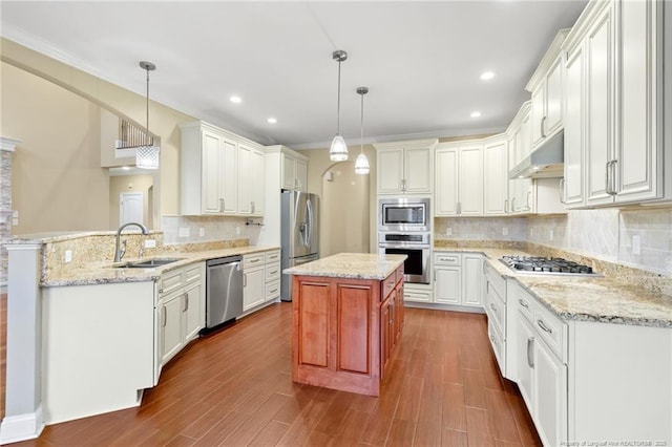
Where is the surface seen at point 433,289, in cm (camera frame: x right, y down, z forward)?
(145, 98, 472)

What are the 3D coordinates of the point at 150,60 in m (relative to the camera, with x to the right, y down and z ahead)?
(-1.73, -1.52, 2.95)

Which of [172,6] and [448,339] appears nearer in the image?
[172,6]

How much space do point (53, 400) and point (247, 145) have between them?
365cm

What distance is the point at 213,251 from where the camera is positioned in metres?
4.34

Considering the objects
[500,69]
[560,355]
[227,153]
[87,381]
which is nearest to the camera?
[560,355]

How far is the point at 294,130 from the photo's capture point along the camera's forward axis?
17.2ft

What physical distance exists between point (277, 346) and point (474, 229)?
3513 mm

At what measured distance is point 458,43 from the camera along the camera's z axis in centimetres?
265

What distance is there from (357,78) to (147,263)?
284 cm

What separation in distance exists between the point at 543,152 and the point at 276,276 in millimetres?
3916

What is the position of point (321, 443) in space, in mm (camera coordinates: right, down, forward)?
(-85, 1313, 1889)

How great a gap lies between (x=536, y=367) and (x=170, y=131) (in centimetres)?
435

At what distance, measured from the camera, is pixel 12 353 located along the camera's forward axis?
6.32 ft

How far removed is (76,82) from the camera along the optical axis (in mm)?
2963

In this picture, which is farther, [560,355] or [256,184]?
[256,184]

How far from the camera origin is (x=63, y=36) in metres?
2.58

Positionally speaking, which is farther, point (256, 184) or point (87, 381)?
point (256, 184)

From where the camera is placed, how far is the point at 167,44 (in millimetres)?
2691

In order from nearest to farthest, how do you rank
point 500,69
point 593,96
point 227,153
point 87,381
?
point 593,96
point 87,381
point 500,69
point 227,153

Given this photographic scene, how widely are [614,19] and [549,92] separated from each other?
1.03m

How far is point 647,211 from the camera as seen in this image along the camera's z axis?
1.89 meters

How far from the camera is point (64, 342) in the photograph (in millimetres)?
2088
